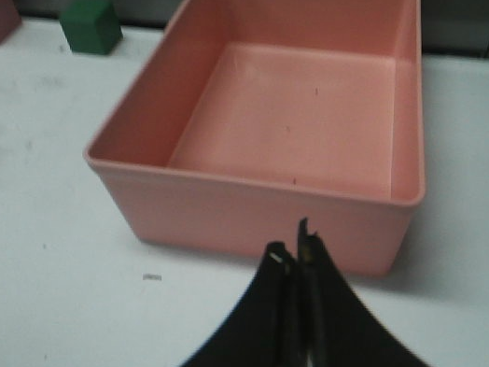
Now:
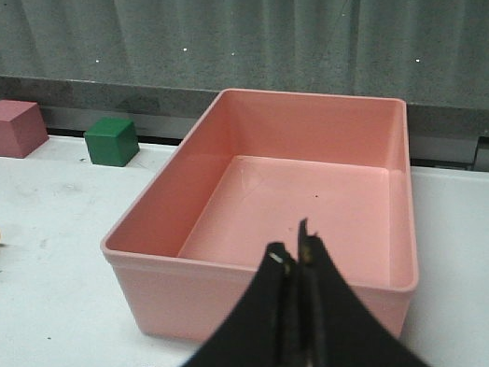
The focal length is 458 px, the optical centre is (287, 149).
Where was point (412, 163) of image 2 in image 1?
[423, 52]
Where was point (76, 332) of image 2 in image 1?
[73, 238]
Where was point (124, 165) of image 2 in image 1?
[107, 54]
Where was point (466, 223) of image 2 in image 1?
[475, 118]
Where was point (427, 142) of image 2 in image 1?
[439, 25]
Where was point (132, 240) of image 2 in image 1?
[118, 146]
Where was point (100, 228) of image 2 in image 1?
[87, 126]
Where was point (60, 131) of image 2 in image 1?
[33, 11]
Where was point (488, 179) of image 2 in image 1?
out of view
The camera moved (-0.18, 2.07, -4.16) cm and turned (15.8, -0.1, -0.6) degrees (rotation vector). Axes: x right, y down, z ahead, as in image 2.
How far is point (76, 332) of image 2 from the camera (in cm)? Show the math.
In image 1: (73, 238)
Lens distortion: small
Without the rotation = (73, 238) rotated by (-15.8, 0.1, 0.6) degrees = (51, 378)
Disparity in y = 378 − 332 = 46 px
Pixels from centre = 378 − 149 = 229 px
Depth = (focal length × move down − pixels from centre × move ahead) / disparity = (458 × 2.07 − 229 × (-4.16)) / 46 = (948.06 − (-952.64)) / 46 = 1900.7 / 46 = 41.3 cm
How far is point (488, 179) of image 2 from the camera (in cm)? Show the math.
In image 1: out of view, so can't triangulate
Estimated depth ≈ 60.4 cm
